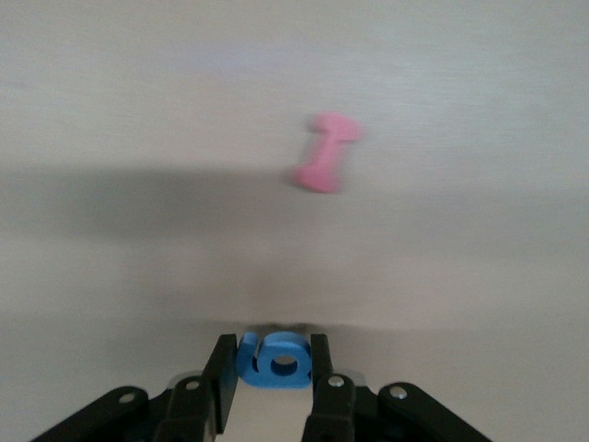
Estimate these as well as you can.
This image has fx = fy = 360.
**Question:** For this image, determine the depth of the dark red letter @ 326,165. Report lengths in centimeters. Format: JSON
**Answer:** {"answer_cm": 14.9}

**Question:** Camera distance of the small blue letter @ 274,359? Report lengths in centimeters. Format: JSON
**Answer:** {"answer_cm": 15.9}

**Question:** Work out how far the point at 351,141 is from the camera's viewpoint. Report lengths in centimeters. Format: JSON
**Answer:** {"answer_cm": 14.8}

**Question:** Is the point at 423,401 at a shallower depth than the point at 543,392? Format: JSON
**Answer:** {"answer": true}

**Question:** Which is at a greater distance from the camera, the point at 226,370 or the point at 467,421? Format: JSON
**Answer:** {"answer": "point at 467,421"}

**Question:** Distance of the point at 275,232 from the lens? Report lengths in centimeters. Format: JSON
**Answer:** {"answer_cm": 15.5}

